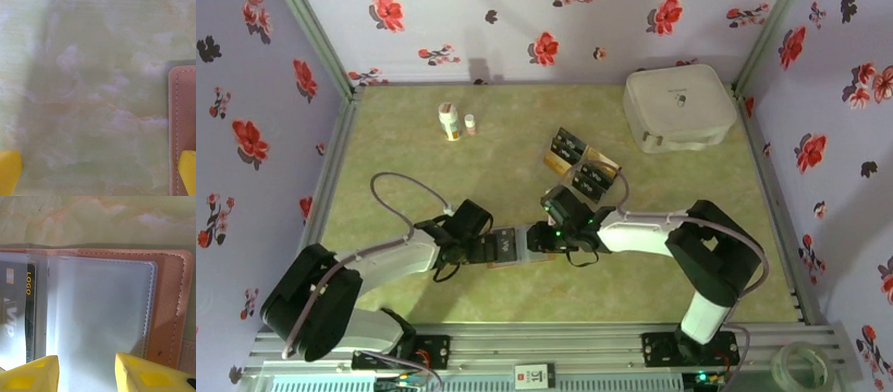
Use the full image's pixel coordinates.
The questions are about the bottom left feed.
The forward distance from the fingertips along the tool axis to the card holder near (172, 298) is 0.006 metres.
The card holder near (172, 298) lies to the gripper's right.
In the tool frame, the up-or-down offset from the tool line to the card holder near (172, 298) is 0.035 metres up.
